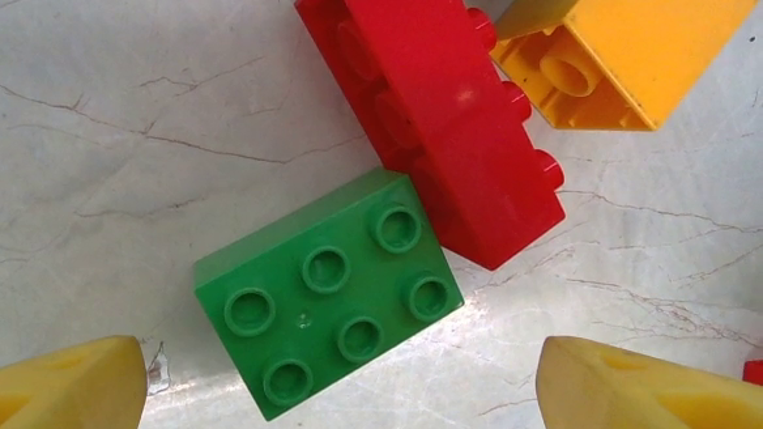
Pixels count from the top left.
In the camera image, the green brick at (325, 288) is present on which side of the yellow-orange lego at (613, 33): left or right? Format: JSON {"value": "left"}
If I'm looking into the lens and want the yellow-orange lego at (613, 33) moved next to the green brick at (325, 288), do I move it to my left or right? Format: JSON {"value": "right"}
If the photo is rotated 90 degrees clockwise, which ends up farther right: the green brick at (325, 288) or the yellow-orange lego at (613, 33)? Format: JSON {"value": "the yellow-orange lego"}
